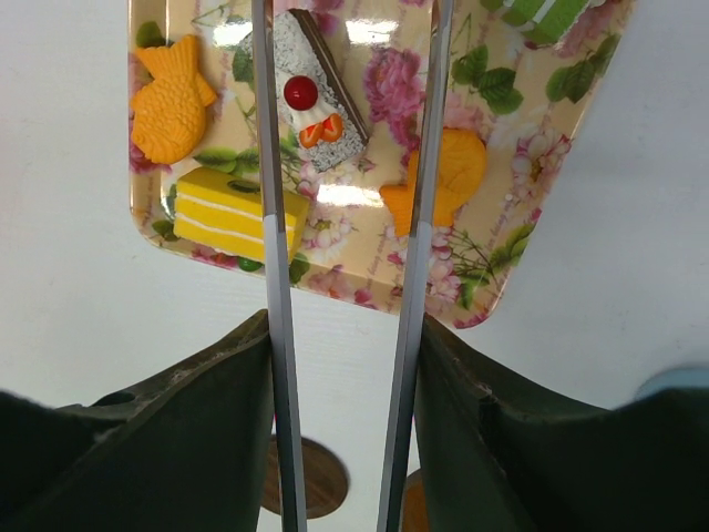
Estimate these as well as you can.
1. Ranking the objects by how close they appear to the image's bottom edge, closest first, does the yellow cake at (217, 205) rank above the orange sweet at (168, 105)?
yes
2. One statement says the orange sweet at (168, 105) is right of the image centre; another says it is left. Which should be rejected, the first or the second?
the first
